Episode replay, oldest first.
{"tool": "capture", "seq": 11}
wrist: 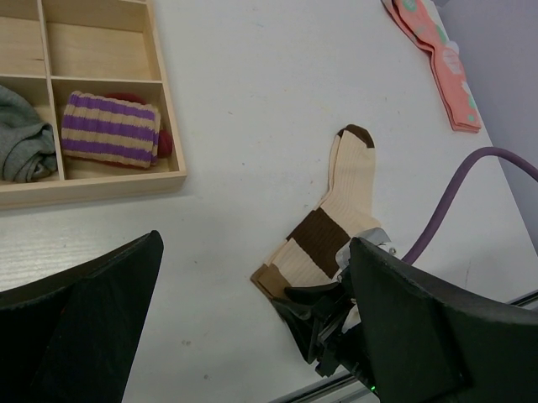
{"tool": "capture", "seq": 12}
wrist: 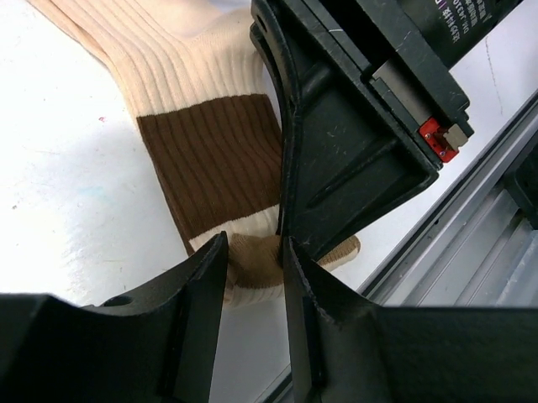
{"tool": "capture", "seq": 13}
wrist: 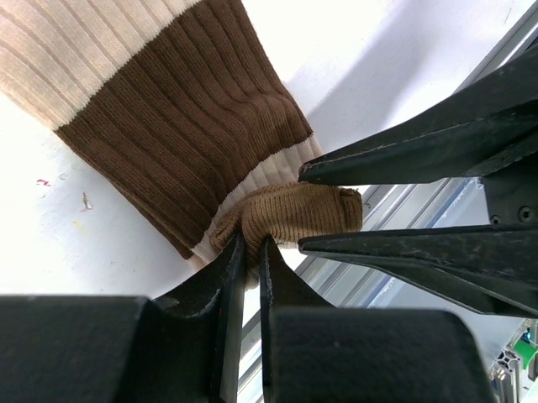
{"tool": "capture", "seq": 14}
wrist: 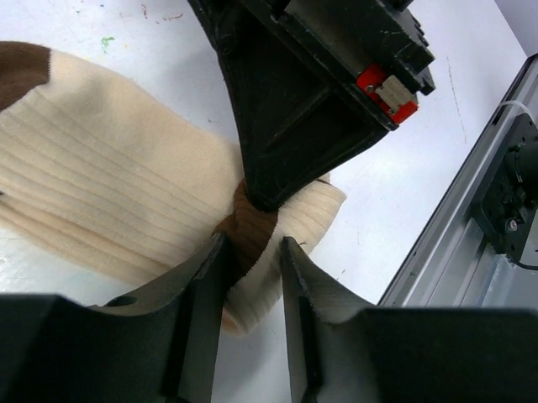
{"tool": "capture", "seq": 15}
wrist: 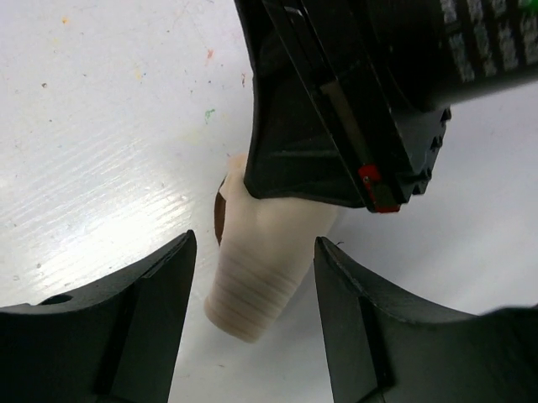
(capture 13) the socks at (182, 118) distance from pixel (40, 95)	44 mm
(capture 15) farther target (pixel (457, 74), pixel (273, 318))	pixel (273, 318)
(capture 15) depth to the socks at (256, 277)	159 mm
